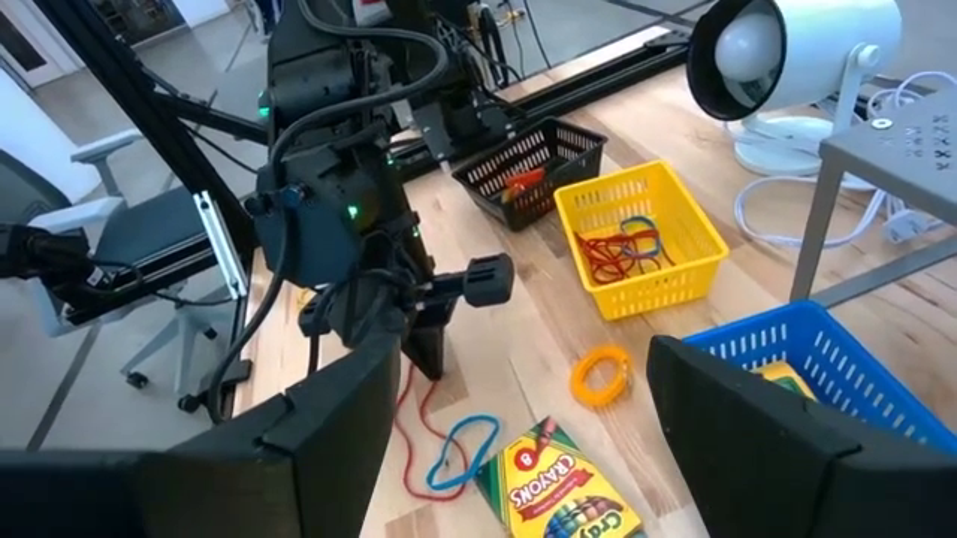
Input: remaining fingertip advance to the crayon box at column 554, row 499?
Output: 152 mm.
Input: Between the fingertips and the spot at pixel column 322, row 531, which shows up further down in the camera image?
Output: The spot at pixel column 322, row 531.
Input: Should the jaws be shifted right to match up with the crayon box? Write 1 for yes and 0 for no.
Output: 1
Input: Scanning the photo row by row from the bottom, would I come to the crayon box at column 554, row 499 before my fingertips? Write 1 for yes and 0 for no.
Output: 1.
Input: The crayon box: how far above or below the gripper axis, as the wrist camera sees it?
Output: 200 mm down.
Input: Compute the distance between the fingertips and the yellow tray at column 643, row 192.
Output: 430 mm.
